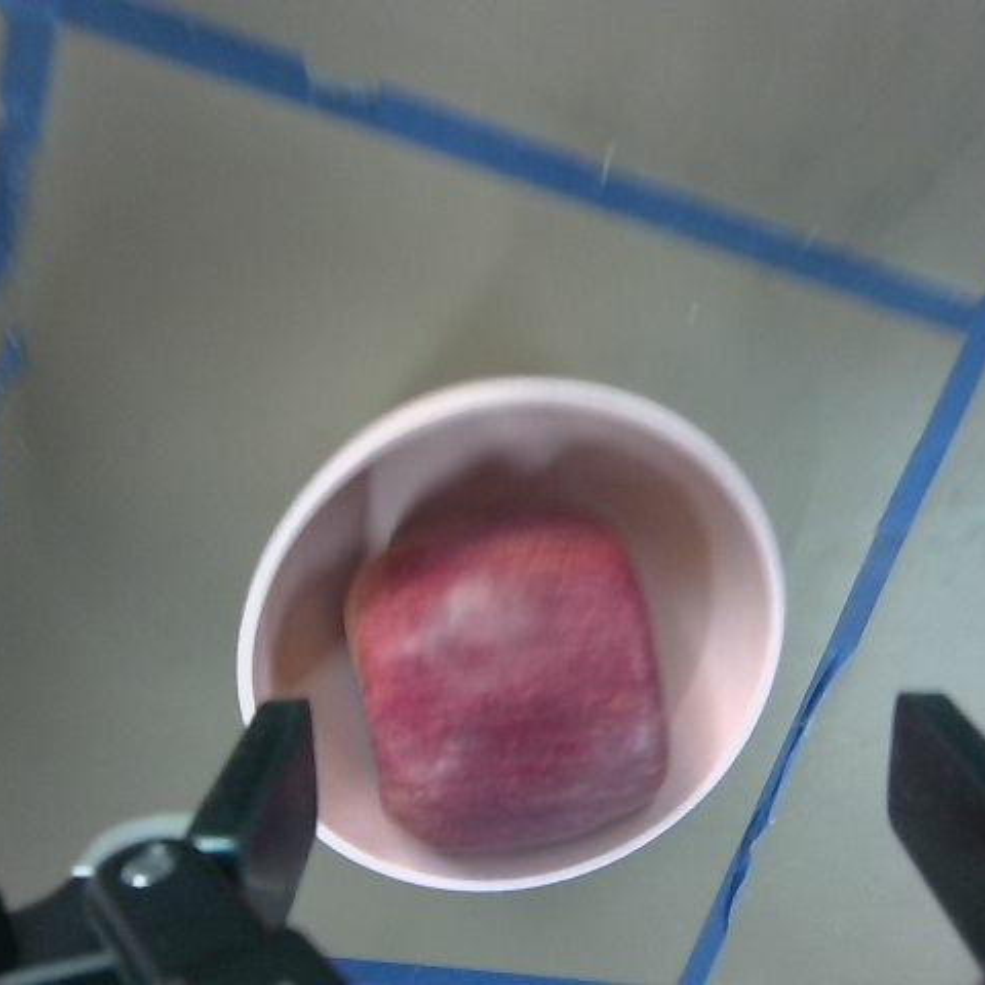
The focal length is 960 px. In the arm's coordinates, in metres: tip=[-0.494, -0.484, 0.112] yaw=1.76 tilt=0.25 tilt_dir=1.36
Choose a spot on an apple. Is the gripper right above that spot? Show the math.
Apple: at (497, 631)
Spot straight below the gripper: (549, 628)
Error right in the picture ~ -0.010 m
Error up in the picture ~ 0.000 m
Picture right, in the arm's axes = (cos(yaw), sin(yaw)) = (cos(1.76), sin(1.76)) = (-0.188, 0.982)
Picture up, in the arm's axes = (-sin(yaw), cos(yaw)) = (-0.982, -0.188)
Move = error right * picture right + error up * picture up = -0.010 * (-0.188, 0.982) + 0.000 * (-0.982, -0.188) = (0.002, -0.010) m
New position = tip + move = (-0.494, -0.484) + (0.002, -0.010) = (-0.492, -0.494) m
Distance to move = sqrt(0.002**2 + (-0.010)**2) = 0.010 m
Lined up (within 0.02 m)? 0.010 < 0.02, so yes
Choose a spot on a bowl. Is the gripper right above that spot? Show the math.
Bowl: at (598, 450)
Spot straight below the gripper: (549, 628)
Error right in the picture ~ 0.024 m
Error up in the picture ~ 0.023 m
Picture right, in the arm's axes = (cos(yaw), sin(yaw)) = (cos(1.76), sin(1.76)) = (-0.188, 0.982)
Picture up, in the arm's axes = (-sin(yaw), cos(yaw)) = (-0.982, -0.188)
Move = error right * picture right + error up * picture up = 0.024 * (-0.188, 0.982) + 0.023 * (-0.982, -0.188) = (-0.027, 0.019) m
New position = tip + move = (-0.494, -0.484) + (-0.027, 0.019) = (-0.521, -0.465) m
Distance to move = sqrt((-0.027)**2 + 0.019**2) = 0.033 m
Lined up (within 0.02 m)? 0.033 >= 0.02, so no
